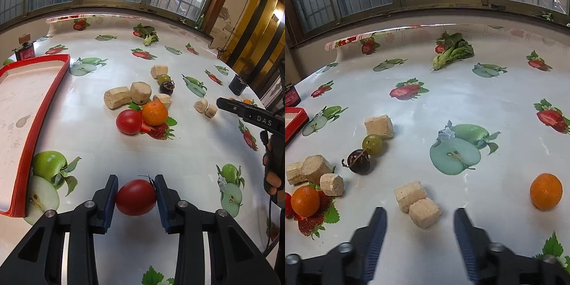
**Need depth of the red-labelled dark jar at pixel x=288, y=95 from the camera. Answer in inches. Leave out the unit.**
14.9

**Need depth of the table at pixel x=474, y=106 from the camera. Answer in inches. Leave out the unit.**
11.3

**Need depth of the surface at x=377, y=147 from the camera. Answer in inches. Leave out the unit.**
8.6

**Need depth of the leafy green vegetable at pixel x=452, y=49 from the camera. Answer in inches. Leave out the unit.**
17.3

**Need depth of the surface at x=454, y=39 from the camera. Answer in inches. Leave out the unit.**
18.4

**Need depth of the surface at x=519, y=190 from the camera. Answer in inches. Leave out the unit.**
6.8

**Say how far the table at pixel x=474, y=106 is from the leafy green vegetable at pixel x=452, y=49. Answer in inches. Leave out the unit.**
9.5

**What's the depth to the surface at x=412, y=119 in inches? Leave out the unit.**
10.9

